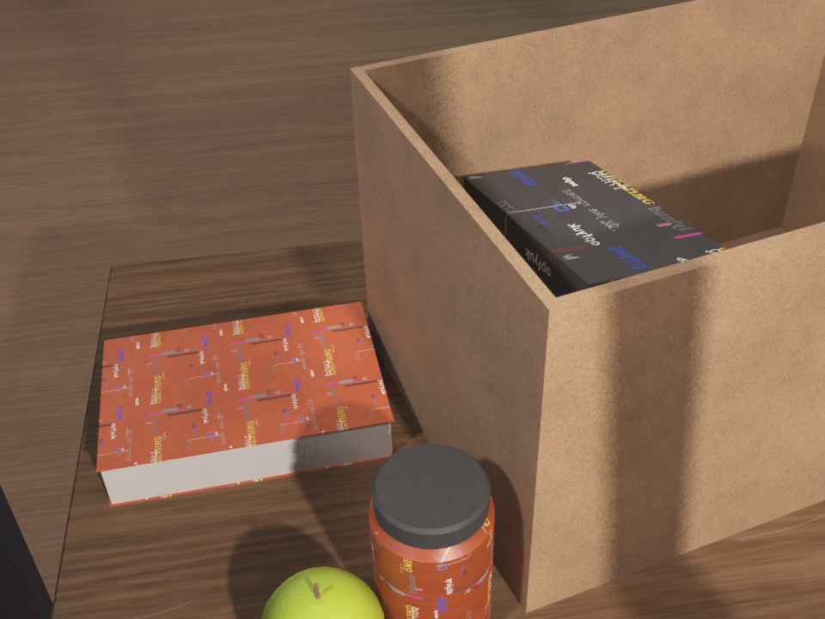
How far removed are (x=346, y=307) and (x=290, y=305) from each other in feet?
0.250

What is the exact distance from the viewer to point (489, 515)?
1.603ft

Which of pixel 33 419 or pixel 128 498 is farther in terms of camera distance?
pixel 33 419

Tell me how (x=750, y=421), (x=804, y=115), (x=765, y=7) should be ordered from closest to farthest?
1. (x=750, y=421)
2. (x=765, y=7)
3. (x=804, y=115)

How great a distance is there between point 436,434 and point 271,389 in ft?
0.377

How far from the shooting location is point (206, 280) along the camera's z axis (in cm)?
80.1

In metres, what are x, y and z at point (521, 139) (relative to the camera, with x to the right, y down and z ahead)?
(0.075, -0.118, 0.673)

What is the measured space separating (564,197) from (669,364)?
0.600ft

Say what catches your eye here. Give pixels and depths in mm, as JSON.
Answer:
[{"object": "book", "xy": [240, 403], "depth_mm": 637}]

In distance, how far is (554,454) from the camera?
1.544ft

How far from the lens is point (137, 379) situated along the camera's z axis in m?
0.658

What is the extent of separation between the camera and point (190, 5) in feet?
9.512

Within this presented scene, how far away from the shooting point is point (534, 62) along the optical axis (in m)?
0.640

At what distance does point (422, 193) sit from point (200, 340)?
23.8 cm

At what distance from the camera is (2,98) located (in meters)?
2.451

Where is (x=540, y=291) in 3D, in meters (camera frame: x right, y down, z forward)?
(0.055, -0.008, 0.420)

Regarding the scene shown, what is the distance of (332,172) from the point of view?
2.124 metres

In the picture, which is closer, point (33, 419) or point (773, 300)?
point (773, 300)
